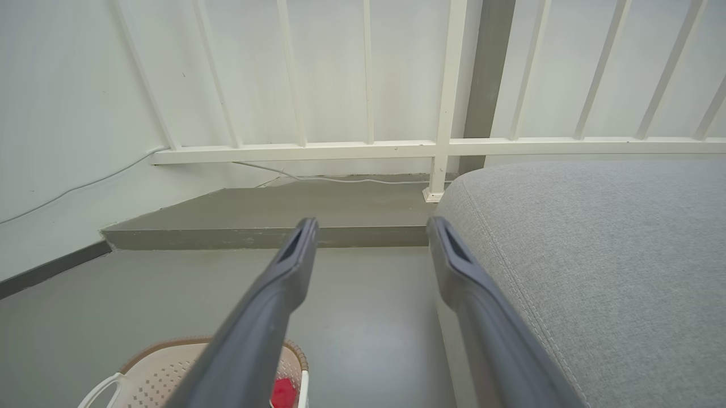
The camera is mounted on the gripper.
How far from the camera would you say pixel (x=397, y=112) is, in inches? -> 39.2
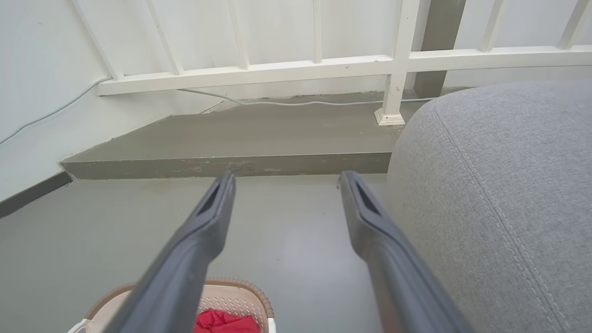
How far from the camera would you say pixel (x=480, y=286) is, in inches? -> 9.1
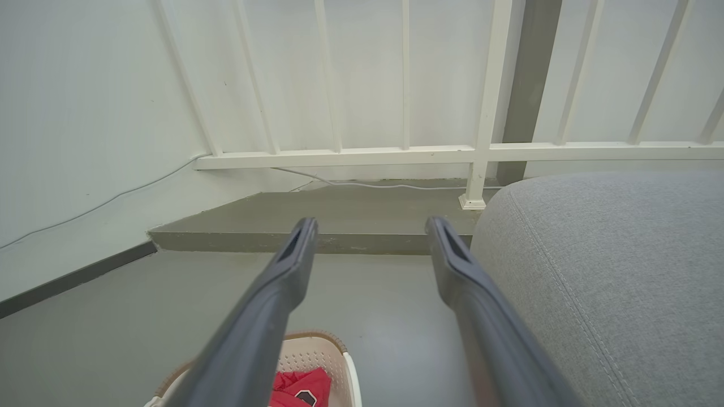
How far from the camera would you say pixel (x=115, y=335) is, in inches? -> 25.1
